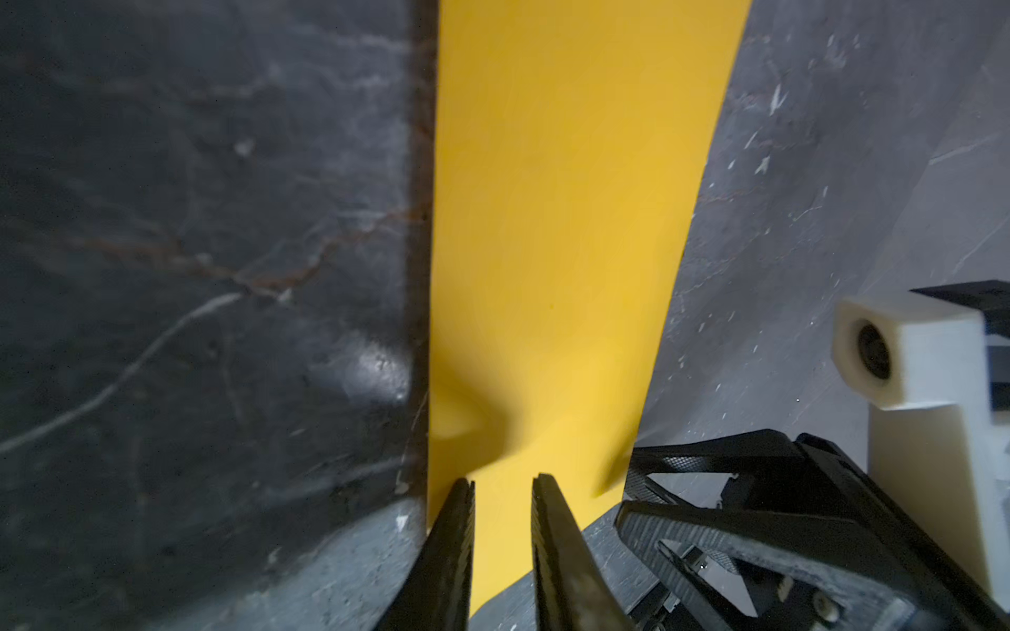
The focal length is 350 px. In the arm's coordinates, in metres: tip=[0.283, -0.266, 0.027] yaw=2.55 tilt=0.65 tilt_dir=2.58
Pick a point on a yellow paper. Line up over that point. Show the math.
Yellow paper: pixel (580, 90)
Spot straight below the gripper: (476, 472)
Offset right in the picture: about 0.030 m
Offset up in the picture: about 0.092 m
Picture right, in the arm's axes = (cos(yaw), sin(yaw)) = (cos(2.55), sin(2.55)) = (-0.830, 0.558)
Picture up, in the arm's axes = (-sin(yaw), cos(yaw)) = (-0.558, -0.830)
Move = offset right * picture right + offset up * picture up = 0.030 * (-0.830, 0.558) + 0.092 * (-0.558, -0.830) = (-0.076, -0.060) m
New position = tip + move = (0.283, -0.266) + (-0.076, -0.060) = (0.207, -0.326) m
Distance to move = sqrt((-0.076)^2 + (-0.060)^2) = 0.097 m
Lined up before the move (within 0.02 m)? 0.097 >= 0.02, so no
